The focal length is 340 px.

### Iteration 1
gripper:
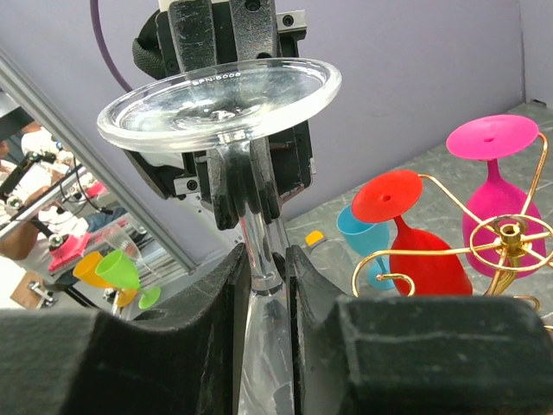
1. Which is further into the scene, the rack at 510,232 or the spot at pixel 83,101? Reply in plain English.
The spot at pixel 83,101 is the more distant one.
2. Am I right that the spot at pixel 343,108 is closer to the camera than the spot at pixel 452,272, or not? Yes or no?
no
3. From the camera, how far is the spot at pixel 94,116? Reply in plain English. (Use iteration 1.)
Around 74.9 cm.

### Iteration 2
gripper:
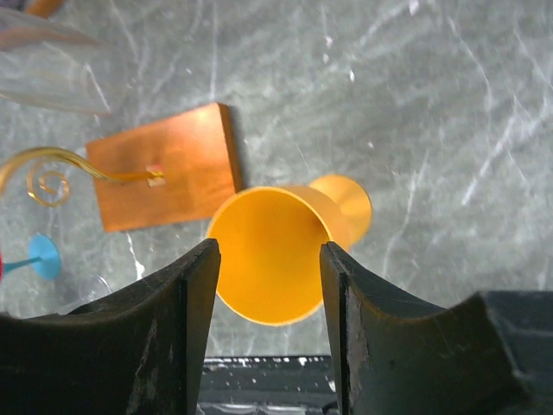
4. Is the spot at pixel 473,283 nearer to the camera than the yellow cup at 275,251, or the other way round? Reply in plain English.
The yellow cup at 275,251 is in front.
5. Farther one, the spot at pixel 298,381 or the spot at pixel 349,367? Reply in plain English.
The spot at pixel 298,381 is further away.
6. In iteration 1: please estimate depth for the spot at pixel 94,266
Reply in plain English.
Roughly 94.5 cm.
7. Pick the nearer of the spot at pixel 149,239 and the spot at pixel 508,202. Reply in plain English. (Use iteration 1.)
The spot at pixel 508,202, I think.

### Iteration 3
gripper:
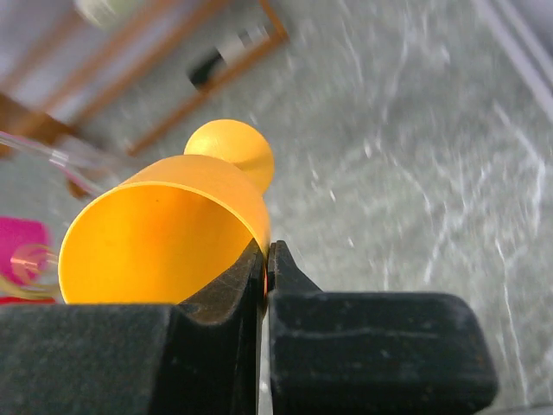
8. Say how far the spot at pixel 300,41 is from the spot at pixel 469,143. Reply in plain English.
30.3 cm or so.
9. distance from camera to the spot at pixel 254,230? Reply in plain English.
The depth is 12.7 cm.
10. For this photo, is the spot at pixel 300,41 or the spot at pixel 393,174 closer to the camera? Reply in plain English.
The spot at pixel 393,174 is closer to the camera.

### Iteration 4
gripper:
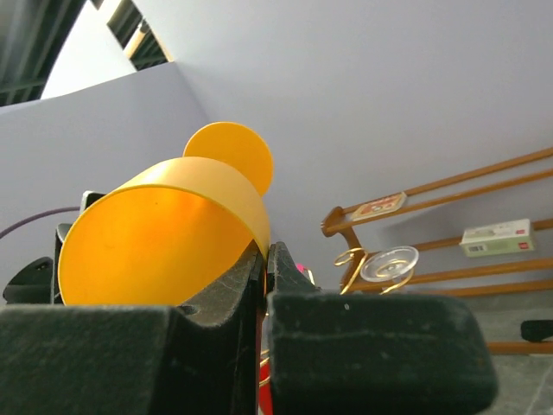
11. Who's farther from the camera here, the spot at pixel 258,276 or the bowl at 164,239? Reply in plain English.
I'd go with the bowl at 164,239.
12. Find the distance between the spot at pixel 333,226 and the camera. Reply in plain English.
Maybe 76.7 cm.
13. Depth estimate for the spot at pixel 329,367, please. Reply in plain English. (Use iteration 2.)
Around 37.4 cm.
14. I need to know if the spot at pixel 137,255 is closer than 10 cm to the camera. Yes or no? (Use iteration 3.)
no

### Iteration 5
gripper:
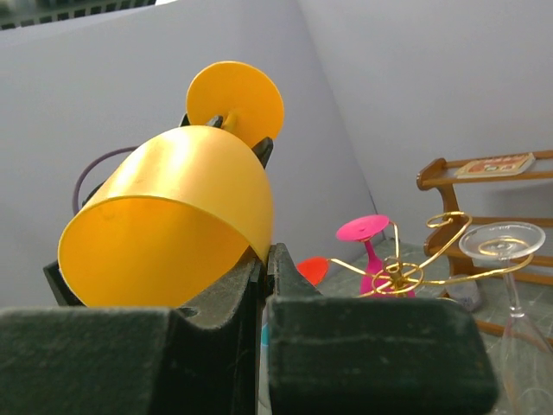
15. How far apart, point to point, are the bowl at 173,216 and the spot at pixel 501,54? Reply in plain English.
Best guess: 68.9 cm.
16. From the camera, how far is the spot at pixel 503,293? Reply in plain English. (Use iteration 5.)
The camera is 71.8 cm from the spot at pixel 503,293.
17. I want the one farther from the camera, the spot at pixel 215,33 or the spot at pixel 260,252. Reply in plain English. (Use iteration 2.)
The spot at pixel 215,33, by depth.

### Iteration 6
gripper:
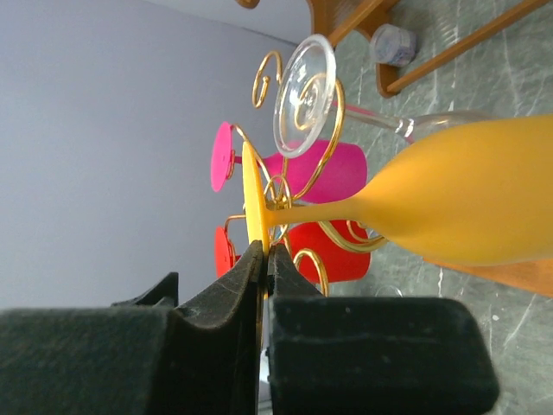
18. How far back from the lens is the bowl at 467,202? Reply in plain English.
14.7 cm or so.
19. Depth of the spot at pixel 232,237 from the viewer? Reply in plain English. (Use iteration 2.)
The depth is 22.1 cm.
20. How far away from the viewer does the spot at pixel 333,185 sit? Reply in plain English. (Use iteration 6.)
It's about 38.8 cm away.
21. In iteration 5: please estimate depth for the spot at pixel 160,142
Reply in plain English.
Approximately 14.3 cm.
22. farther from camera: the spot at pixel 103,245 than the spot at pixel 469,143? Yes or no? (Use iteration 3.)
no
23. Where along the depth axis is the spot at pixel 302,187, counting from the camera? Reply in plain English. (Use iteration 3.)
47.9 cm, roughly.
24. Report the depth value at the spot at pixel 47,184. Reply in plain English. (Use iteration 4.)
Looks like 78.7 cm.
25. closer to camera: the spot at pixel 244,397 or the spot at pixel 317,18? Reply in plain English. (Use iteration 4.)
The spot at pixel 244,397 is nearer.
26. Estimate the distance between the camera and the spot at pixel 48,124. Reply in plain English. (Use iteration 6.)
The camera is 72.2 cm from the spot at pixel 48,124.
